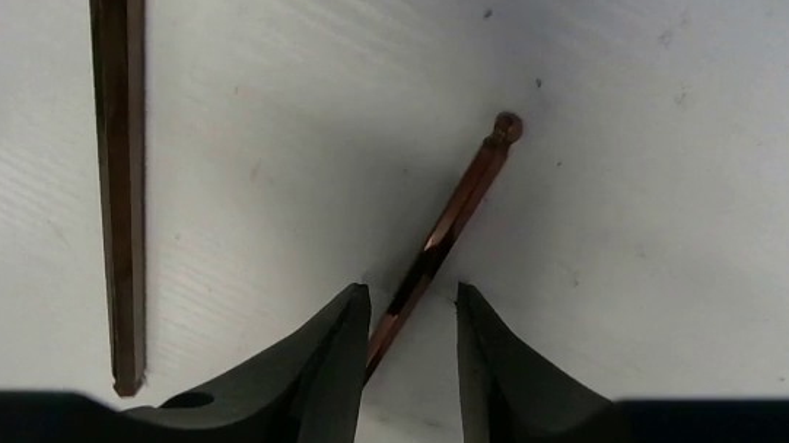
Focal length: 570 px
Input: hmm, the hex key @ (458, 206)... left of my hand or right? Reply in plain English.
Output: Right, no doubt.
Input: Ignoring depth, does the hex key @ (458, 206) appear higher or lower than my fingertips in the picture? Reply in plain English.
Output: The hex key @ (458, 206) is higher in the picture.
